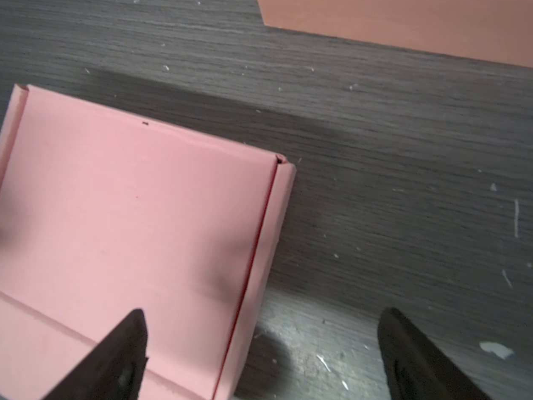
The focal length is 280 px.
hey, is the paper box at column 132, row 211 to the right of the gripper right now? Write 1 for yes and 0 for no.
0
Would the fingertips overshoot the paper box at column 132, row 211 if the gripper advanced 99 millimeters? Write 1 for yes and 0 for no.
1
